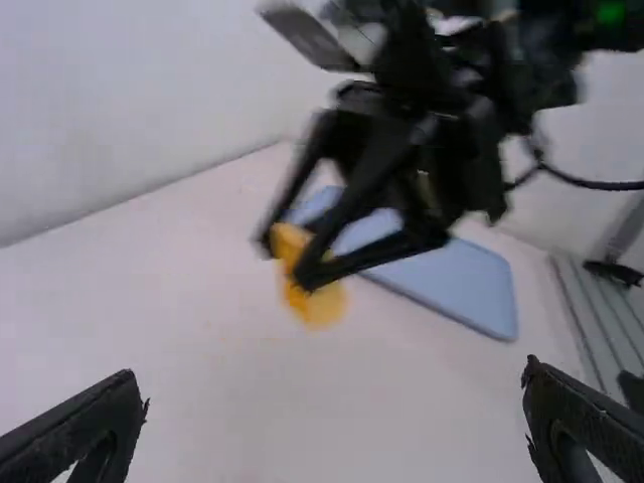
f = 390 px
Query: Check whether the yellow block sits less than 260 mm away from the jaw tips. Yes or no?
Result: yes
